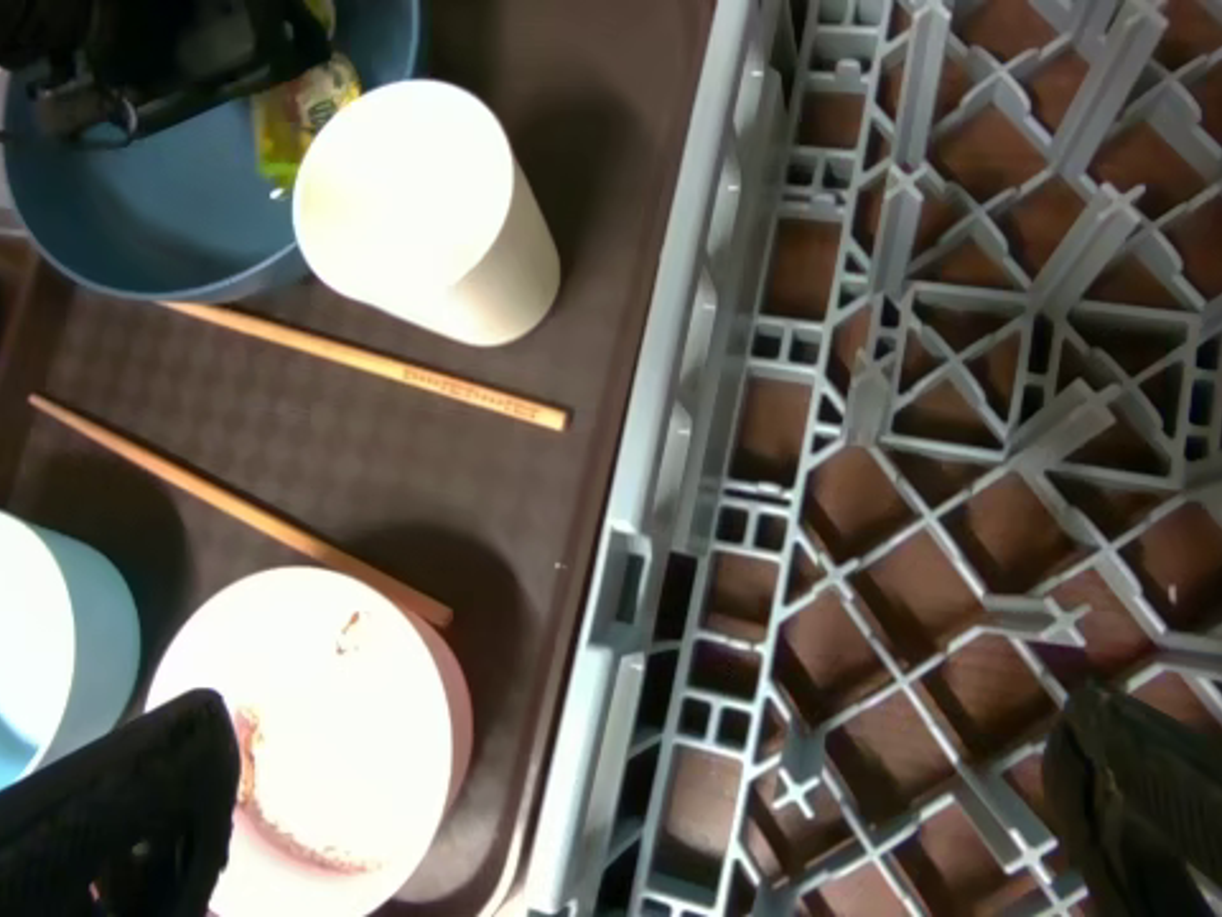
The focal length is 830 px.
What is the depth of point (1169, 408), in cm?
27.9
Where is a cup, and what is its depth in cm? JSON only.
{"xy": [423, 238], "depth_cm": 27.7}
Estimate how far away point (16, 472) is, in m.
0.39
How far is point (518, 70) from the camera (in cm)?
36.5
